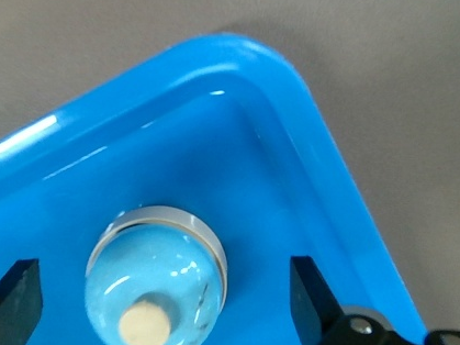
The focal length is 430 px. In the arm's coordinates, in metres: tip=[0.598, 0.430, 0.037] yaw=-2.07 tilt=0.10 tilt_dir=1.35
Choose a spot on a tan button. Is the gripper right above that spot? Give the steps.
Tan button: at (144, 323)
Going straight down, the gripper lands at: (166, 258)
Offset right in the picture ≈ -0.007 m
Offset up in the picture ≈ -0.020 m
Picture right, in the arm's axes = (cos(yaw), sin(yaw)) = (cos(-2.07), sin(-2.07)) = (-0.479, -0.878)
Picture up, in the arm's axes = (-sin(yaw), cos(yaw)) = (0.878, -0.479)
Move = offset right · picture right + offset up · picture up = -0.007 · (-0.479, -0.878) + (-0.020) · (0.878, -0.479) = (-0.014, 0.016) m
New position = tip + move = (0.598, 0.430) + (-0.014, 0.016) = (0.584, 0.446) m
Length of the move = √((-0.014)² + 0.016²) = 0.021 m
Lined up (within 0.02 m)? 0.021 ≥ 0.02, so no
